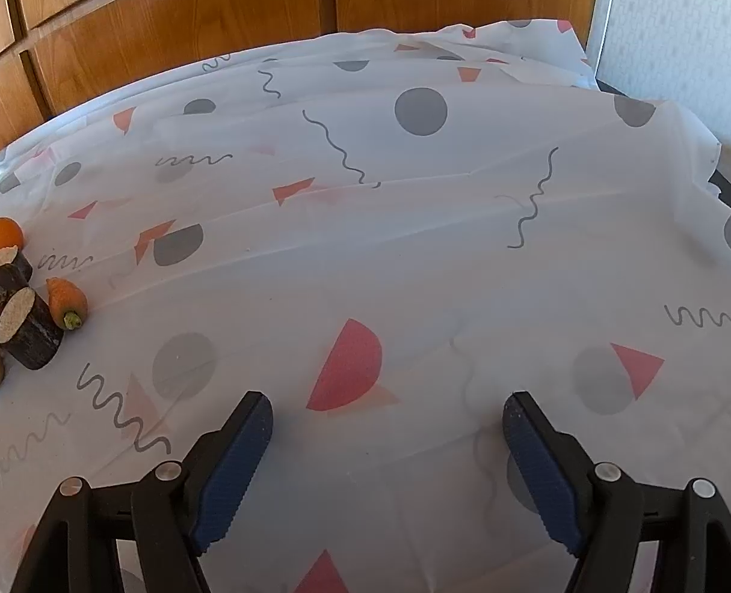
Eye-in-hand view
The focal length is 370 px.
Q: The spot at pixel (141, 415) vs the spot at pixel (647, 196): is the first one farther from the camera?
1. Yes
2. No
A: 2
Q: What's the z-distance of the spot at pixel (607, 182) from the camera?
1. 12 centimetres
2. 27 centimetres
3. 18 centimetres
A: 3
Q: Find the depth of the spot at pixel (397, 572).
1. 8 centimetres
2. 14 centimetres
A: 1
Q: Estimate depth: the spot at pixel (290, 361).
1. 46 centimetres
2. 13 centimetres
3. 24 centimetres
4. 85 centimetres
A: 2
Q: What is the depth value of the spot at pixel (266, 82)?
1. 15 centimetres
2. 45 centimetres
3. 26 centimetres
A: 3
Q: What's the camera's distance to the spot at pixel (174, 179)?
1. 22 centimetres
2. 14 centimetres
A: 1
